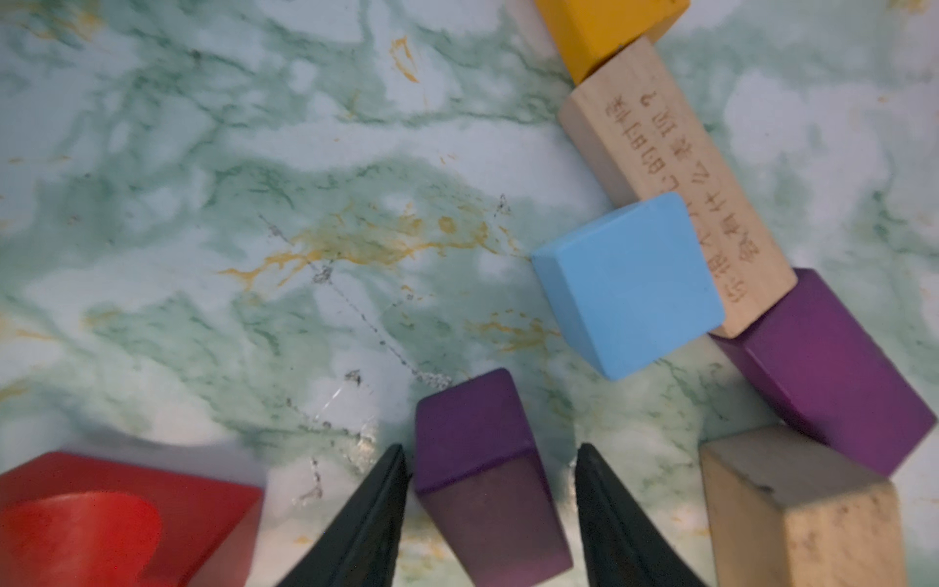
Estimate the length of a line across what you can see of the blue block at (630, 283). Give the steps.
Physical size ≈ 3.5 cm
Edge pixels: (599, 218), (665, 355)
Size in pixels = √((665 − 599)² + (355 − 218)²) = 152 px
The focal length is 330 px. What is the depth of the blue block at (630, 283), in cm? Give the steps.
Distance from the camera = focal length × physical size ÷ size in pixels = 330 × 3.5 ÷ 152 = 7.6 cm
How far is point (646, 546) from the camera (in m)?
0.061
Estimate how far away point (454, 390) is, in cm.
9.6
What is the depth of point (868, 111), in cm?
10.5
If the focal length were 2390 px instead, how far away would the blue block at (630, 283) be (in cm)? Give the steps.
Distance from the camera = focal length × physical size ÷ size in pixels = 2390 × 3.5 ÷ 152 = 55.0 cm
